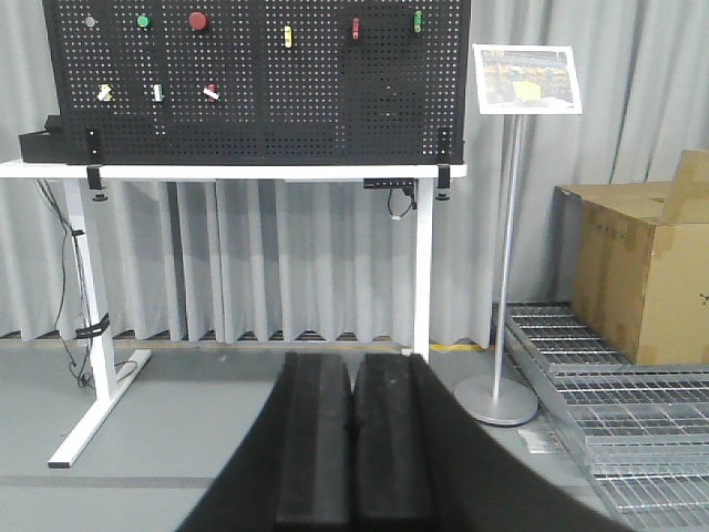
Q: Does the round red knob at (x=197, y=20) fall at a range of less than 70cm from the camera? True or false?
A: False.
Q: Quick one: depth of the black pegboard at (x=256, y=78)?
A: 133cm.
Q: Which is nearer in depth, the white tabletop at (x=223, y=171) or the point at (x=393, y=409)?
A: The point at (x=393, y=409).
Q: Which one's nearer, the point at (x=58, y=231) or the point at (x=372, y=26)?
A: The point at (x=372, y=26).
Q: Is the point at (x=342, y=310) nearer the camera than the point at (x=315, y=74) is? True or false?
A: False.
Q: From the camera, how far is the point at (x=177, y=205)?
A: 213cm.
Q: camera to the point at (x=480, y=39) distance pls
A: 202cm.
